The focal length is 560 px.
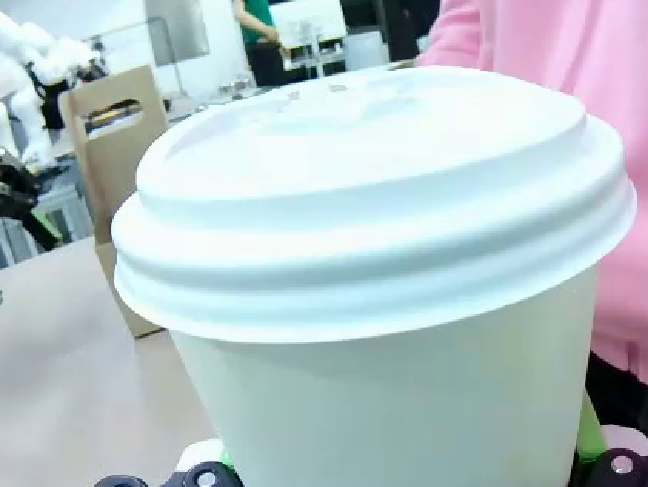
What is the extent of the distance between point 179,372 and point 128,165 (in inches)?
8.13

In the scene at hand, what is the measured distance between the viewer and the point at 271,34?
4070mm

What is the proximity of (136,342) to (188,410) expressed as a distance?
0.429 feet

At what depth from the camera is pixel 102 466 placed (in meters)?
0.34

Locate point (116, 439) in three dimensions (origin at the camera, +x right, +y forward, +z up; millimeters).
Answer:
(-147, 359, -136)

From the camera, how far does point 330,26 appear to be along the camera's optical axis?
15.814 ft

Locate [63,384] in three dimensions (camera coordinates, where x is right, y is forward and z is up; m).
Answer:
(-0.227, 0.442, -0.120)

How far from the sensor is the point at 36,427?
0.39 metres

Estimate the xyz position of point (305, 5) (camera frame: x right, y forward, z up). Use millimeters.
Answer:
(-196, 4678, 2098)

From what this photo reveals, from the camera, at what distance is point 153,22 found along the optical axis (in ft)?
18.34

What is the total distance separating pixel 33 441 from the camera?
0.37m

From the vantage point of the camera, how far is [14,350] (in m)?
0.52

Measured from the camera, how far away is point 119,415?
0.39m

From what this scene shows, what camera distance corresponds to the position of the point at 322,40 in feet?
15.95
